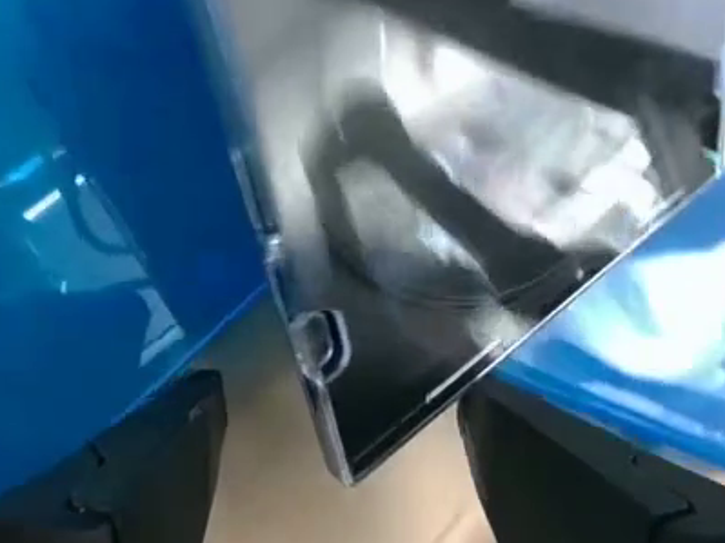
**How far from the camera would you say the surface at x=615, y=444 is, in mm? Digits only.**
79

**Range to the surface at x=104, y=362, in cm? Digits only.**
11.8

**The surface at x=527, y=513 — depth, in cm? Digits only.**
8.5

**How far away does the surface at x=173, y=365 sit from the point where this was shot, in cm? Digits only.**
12.5

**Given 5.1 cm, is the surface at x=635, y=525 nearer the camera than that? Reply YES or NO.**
NO

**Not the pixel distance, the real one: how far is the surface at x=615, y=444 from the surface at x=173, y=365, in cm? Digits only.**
8.7

